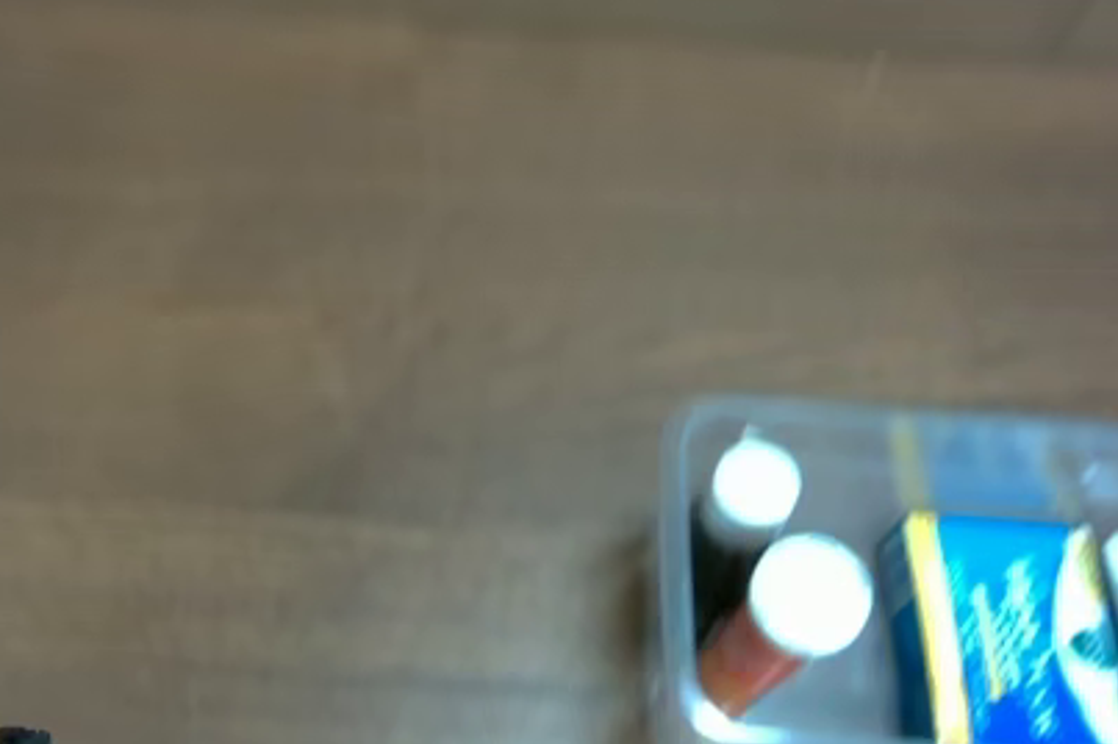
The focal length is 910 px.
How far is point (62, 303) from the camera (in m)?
0.478
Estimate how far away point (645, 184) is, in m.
0.538
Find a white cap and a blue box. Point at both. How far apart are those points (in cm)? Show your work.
White cap: pixel (808, 598), depth ≈ 26.4 cm
Blue box: pixel (1008, 651), depth ≈ 36.7 cm
Gap across the image ≈ 12.5 cm
Depth gap = 36.7 − 26.4 = 10.3 cm
Distance = √(gap across the image² + depth gap²) = √(12.5² + 10.3²) = 16.2 cm
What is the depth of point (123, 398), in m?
0.451
